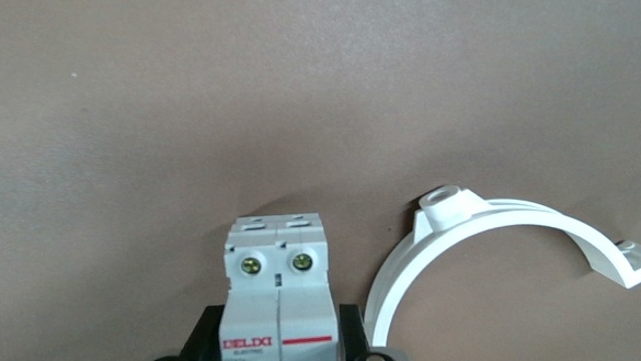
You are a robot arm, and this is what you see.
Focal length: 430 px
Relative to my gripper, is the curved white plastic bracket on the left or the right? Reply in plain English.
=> Right, no doubt.
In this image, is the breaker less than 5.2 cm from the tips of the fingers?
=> yes
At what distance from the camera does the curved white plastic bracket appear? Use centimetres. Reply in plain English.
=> The depth is 17.2 cm.
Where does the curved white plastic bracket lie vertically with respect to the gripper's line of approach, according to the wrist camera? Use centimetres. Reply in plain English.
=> The curved white plastic bracket is 4.1 cm up.
